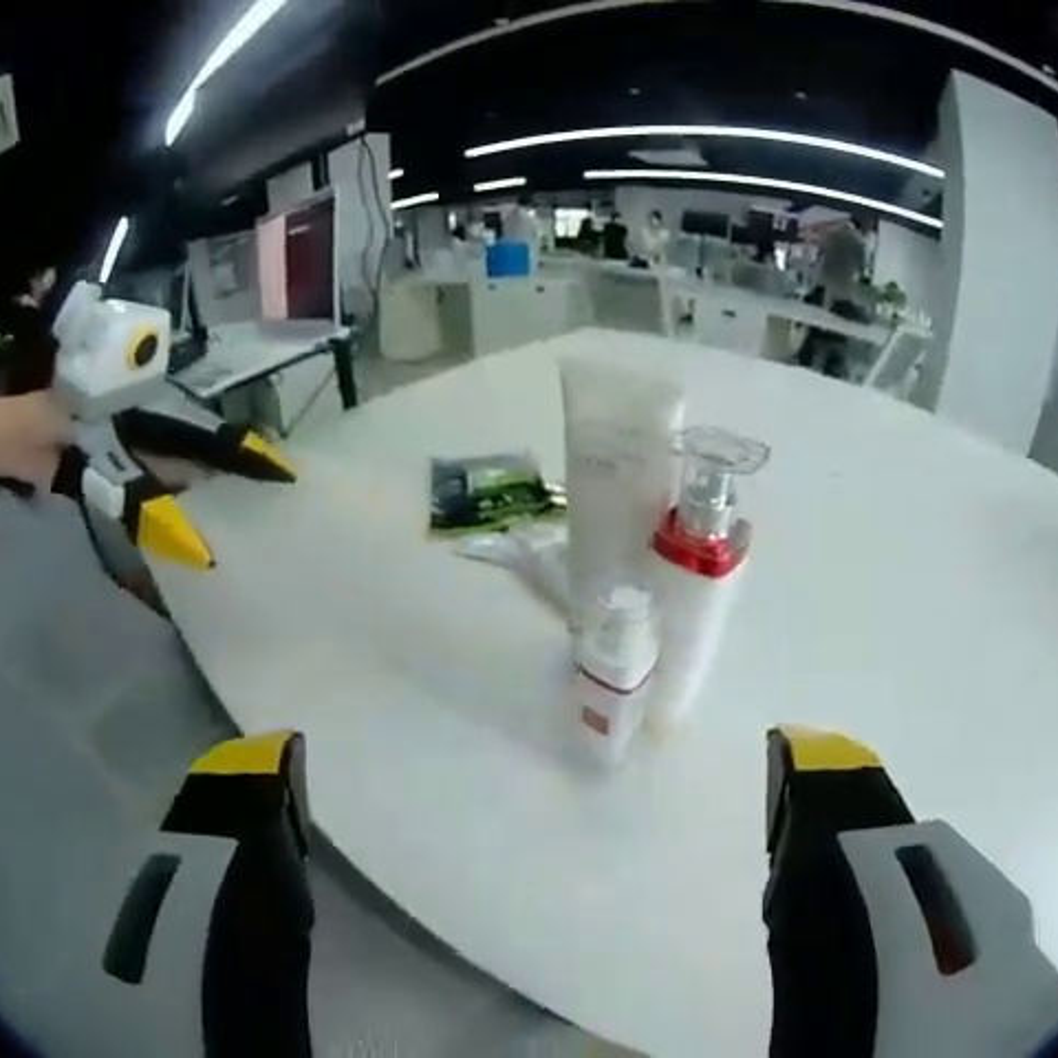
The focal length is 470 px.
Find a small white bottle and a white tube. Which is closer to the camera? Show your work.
Small white bottle: at (616, 649), depth ≈ 17.5 cm
White tube: at (620, 413), depth ≈ 19.6 cm
Depths: 17.5 < 19.6
Closer: small white bottle
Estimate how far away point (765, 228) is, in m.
3.498
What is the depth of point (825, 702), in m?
0.250
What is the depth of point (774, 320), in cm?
201.6
